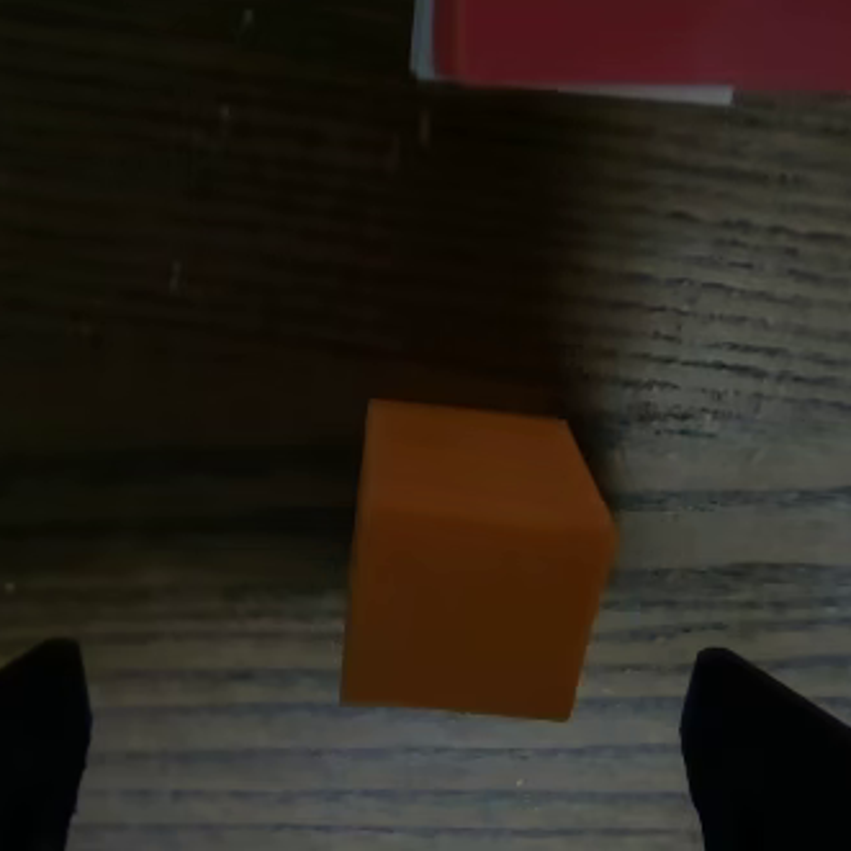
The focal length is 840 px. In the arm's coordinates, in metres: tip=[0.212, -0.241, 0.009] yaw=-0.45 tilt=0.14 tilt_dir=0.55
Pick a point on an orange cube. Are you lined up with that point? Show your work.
Orange cube: at (476, 556)
Spot straight below the gripper: (377, 698)
Error right in the image ≈ 0.009 m
Error up in the image ≈ 0.022 m
Image right, in the arm's axes = (cos(yaw), sin(yaw)) = (cos(-0.45), sin(-0.45)) = (0.900, -0.435)
Image up, in the arm's axes = (-sin(yaw), cos(yaw)) = (0.435, 0.900)
Move = error right × image right + error up × image up = 0.009 × (0.900, -0.435) + 0.022 × (0.435, 0.900) = (0.018, 0.016) m
Target = tip + move = (0.212, -0.241) + (0.018, 0.016) = (0.230, -0.225) m
Distance to move = √(0.018² + 0.016²) = 0.024 m
Lined up (within 0.02 m)? 0.024 ≥ 0.02, so no
